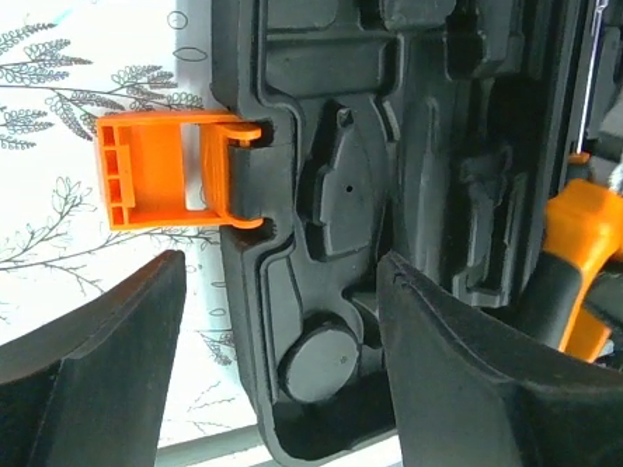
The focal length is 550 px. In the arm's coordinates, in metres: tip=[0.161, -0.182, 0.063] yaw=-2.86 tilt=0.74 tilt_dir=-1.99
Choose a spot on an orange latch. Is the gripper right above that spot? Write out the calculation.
Orange latch: at (141, 143)
Spot straight below the gripper: (234, 230)
Gap right in the picture ~ -0.022 m
Gap up in the picture ~ 0.026 m
Picture right, in the arm's axes = (cos(yaw), sin(yaw)) = (cos(-2.86), sin(-2.86)) = (-0.961, -0.278)
Picture up, in the arm's axes = (-sin(yaw), cos(yaw)) = (0.278, -0.961)
Move = gap right * picture right + gap up * picture up = -0.022 * (-0.961, -0.278) + 0.026 * (0.278, -0.961) = (0.028, -0.019) m
Goal = tip + move = (0.161, -0.182) + (0.028, -0.019) = (0.189, -0.201) m
Length of the move = sqrt(0.028**2 + (-0.019)**2) = 0.034 m
Lined up (within 0.02 m)? 0.034 >= 0.02, so no
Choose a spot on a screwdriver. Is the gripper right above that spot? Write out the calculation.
Screwdriver: at (599, 216)
Spot straight below the gripper: (234, 230)
Gap right in the picture ~ 0.087 m
Gap up in the picture ~ 0.009 m
Picture right, in the arm's axes = (cos(yaw), sin(yaw)) = (cos(-2.86), sin(-2.86)) = (-0.961, -0.278)
Picture up, in the arm's axes = (-sin(yaw), cos(yaw)) = (0.278, -0.961)
Move = gap right * picture right + gap up * picture up = 0.087 * (-0.961, -0.278) + 0.009 * (0.278, -0.961) = (-0.081, -0.033) m
Goal = tip + move = (0.161, -0.182) + (-0.081, -0.033) = (0.080, -0.215) m
Length of the move = sqrt((-0.081)**2 + (-0.033)**2) = 0.087 m
Lined up (within 0.02 m)? 0.087 >= 0.02, so no
